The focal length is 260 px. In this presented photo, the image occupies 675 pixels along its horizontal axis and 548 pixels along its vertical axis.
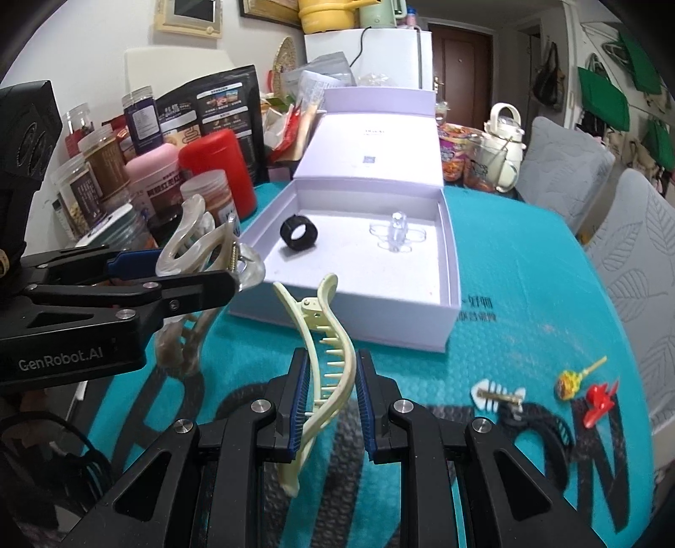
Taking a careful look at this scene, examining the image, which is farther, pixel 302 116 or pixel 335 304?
pixel 302 116

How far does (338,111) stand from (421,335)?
1.552 feet

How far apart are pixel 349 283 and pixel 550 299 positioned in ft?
0.830

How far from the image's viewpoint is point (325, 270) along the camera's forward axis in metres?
0.298

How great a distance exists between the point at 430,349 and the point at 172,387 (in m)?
0.246

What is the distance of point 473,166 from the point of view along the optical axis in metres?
0.408

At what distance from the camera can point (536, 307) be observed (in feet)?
0.757

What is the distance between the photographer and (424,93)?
1.221ft

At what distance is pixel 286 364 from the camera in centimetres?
21.9

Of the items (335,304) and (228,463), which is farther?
(335,304)

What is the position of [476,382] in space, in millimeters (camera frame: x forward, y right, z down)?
(187, 123, 81)

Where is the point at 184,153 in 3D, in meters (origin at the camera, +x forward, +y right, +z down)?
(0.311, -0.223, -0.204)

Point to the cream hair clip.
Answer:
(325, 358)

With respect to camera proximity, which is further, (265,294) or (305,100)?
(305,100)

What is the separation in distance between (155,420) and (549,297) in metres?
0.450

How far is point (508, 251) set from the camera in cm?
29.9

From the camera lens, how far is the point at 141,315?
7.2 cm

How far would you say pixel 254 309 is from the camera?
0.245m
